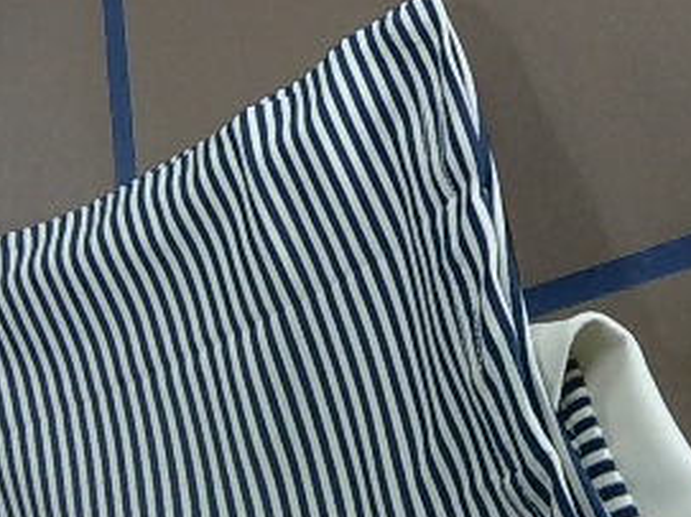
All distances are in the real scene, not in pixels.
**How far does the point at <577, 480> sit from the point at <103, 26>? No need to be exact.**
282 mm

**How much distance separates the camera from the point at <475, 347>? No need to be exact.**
342 mm

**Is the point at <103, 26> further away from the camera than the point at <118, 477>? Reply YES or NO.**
YES

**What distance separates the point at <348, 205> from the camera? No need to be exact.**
397 mm

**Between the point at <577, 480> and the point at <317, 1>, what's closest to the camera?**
the point at <577, 480>

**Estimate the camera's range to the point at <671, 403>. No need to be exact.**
329 mm

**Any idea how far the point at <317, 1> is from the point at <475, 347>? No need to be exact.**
162 mm

